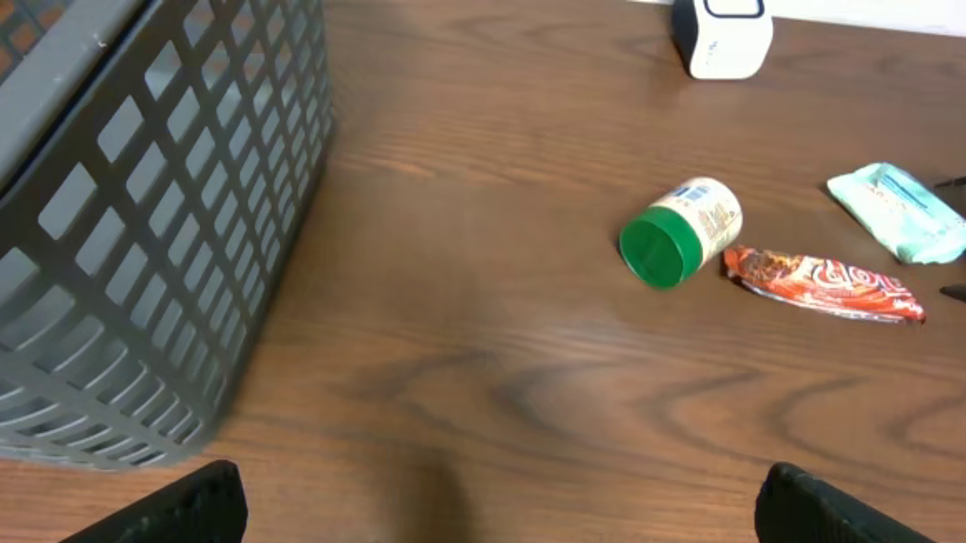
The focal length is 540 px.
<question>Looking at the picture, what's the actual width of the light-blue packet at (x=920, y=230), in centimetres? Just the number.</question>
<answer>7.0</answer>
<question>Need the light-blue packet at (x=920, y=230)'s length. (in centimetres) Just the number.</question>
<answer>11.7</answer>
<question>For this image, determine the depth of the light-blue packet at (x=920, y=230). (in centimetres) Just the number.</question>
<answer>49.2</answer>
